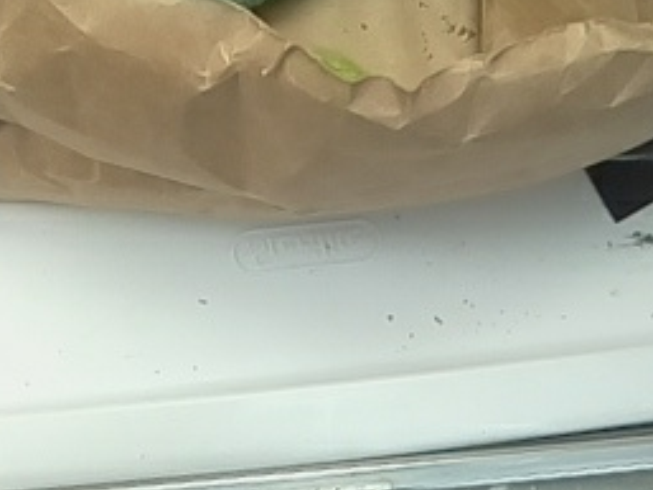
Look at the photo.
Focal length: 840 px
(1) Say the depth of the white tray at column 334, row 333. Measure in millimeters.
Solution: 276
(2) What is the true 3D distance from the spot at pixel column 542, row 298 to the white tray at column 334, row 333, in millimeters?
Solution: 70
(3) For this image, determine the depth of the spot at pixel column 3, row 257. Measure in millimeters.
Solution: 268
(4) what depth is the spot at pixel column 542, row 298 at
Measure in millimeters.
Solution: 287
